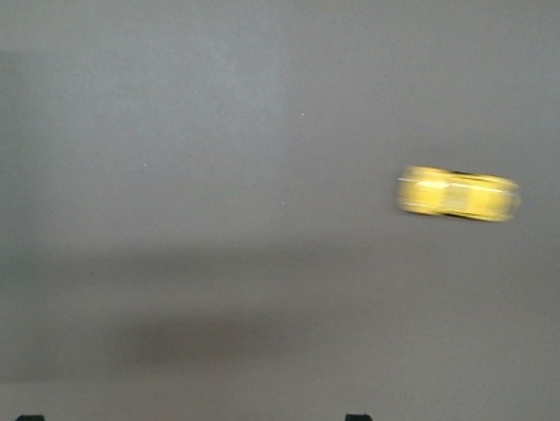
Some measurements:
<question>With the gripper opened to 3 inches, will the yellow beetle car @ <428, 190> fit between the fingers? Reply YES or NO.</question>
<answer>YES</answer>
